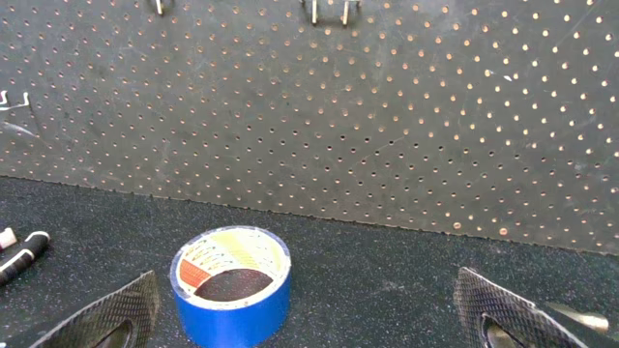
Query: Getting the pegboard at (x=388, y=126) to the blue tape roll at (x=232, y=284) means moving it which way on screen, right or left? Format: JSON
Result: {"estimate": "left"}
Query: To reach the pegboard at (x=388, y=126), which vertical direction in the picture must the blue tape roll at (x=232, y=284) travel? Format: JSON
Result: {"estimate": "up"}
